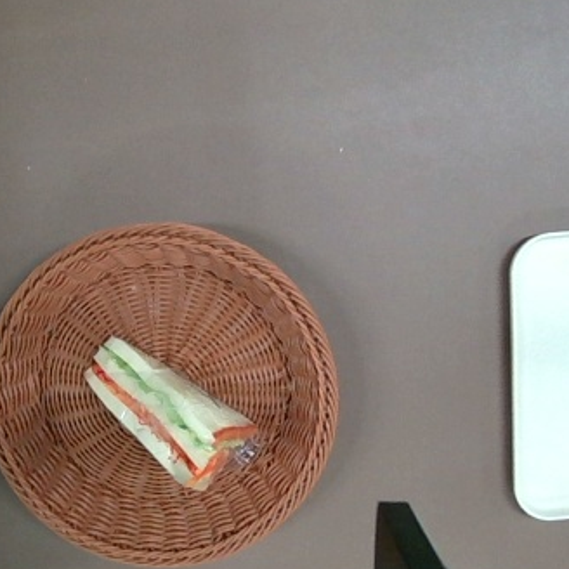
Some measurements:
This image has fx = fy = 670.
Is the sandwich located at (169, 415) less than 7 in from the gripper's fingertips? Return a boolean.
False

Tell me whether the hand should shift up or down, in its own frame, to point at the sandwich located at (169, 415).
Down

